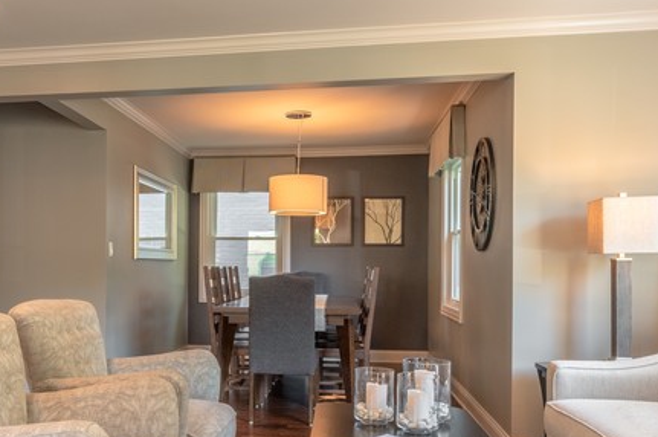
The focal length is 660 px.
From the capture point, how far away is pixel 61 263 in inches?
196

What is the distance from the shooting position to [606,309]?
3643 millimetres

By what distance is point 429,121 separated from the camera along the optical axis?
6274 millimetres

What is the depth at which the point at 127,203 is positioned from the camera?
5.53m

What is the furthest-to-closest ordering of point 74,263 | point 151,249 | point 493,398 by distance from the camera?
1. point 151,249
2. point 74,263
3. point 493,398

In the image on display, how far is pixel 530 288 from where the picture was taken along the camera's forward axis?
12.0ft

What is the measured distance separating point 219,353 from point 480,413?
187cm

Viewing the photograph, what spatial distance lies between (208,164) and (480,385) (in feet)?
13.5

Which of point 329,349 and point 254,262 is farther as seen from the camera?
point 254,262

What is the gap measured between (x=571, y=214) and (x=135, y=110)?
3.56m

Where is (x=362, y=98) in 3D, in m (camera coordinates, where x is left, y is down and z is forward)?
(-0.22, -0.91, 5.30)

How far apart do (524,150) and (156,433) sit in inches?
97.7

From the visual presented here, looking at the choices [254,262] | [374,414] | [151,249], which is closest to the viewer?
[374,414]

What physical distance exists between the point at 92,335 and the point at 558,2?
2.68m

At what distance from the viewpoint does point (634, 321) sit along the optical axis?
3.63m

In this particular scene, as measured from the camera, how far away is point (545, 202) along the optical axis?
369cm

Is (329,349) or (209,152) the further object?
(209,152)

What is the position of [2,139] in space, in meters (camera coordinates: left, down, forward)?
(2.66, -0.64, 5.08)

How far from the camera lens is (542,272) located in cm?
366

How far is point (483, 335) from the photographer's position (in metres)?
4.38

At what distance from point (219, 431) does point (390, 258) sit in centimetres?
499

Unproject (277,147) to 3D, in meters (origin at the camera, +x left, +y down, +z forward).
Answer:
(0.61, -0.76, 7.31)
